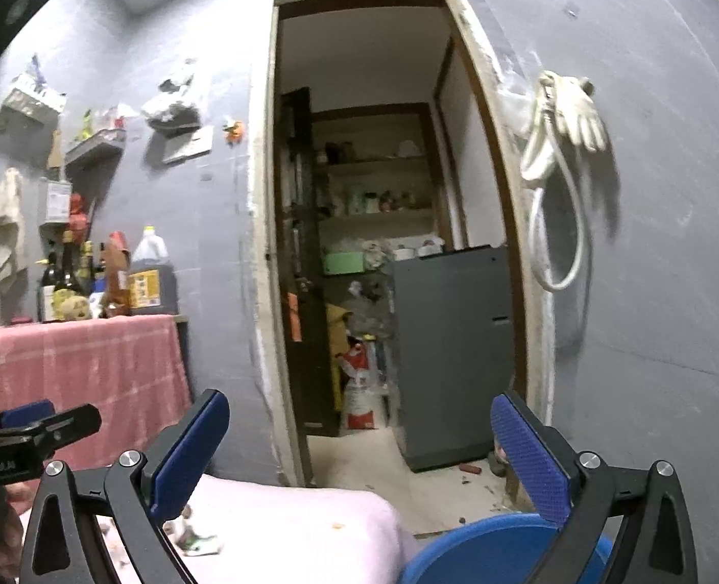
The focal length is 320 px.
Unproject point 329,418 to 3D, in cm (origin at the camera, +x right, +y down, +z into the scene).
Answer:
(-16.1, 67.3, 157.7)

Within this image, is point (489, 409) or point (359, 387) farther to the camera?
point (359, 387)

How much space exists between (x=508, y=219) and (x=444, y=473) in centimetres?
97.3

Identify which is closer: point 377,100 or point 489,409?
point 489,409

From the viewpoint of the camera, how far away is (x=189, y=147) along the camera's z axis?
2.485 feet

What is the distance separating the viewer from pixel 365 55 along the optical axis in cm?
143.3

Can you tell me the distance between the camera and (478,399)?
109.6 cm

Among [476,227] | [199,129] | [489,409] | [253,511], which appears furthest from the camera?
[476,227]

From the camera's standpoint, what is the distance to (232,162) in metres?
0.762

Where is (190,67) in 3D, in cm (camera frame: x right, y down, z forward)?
(-55.7, -75.4, 72.7)

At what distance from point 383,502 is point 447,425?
34.56 inches

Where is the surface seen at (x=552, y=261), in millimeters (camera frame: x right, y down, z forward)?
(506, -84, 710)

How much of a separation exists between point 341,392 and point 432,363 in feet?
2.455

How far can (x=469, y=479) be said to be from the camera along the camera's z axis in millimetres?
994

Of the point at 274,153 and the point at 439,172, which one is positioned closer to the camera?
the point at 274,153

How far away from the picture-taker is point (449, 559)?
290mm

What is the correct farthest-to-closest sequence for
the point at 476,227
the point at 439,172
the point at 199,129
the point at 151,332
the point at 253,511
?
the point at 439,172
the point at 476,227
the point at 199,129
the point at 151,332
the point at 253,511

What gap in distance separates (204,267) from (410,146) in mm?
1745

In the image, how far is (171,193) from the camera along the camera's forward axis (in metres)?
0.763

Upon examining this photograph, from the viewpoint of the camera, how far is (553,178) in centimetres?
68.5

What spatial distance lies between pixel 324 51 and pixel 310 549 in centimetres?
194.8

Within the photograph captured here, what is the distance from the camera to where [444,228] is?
194.3cm

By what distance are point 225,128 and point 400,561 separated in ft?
3.292
